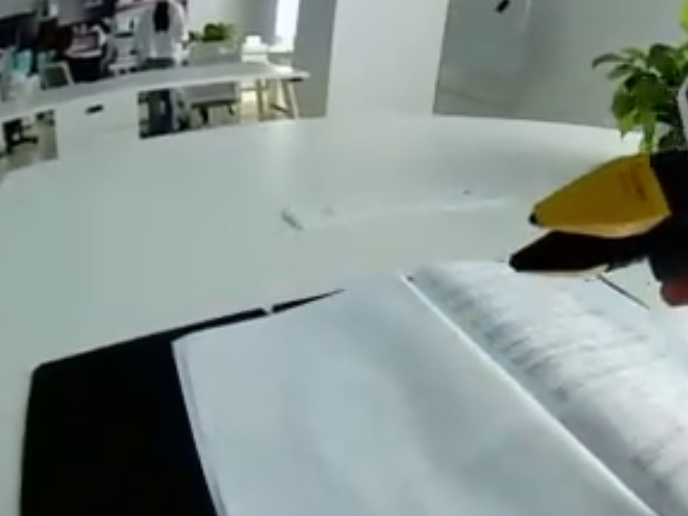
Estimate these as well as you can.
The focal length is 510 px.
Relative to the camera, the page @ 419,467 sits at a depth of 0.2 m.
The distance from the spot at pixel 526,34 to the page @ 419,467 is 3.3 m.
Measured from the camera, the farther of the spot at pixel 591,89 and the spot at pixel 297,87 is the spot at pixel 297,87.
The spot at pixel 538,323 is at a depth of 0.3 m.
